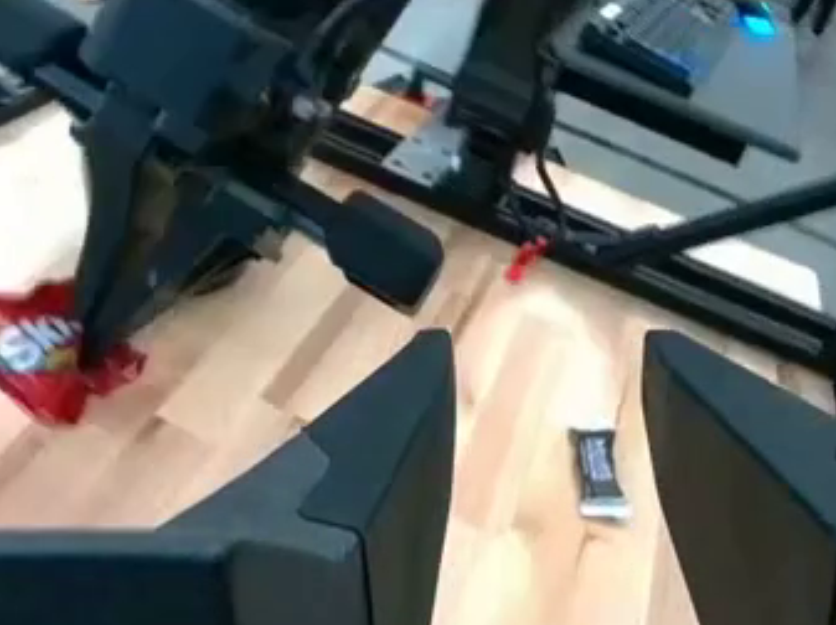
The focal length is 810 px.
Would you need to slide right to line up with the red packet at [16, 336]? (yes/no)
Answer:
No.
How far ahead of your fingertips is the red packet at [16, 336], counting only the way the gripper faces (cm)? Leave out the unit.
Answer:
13.8
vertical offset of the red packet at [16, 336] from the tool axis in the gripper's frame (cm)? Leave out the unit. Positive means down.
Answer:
7.0
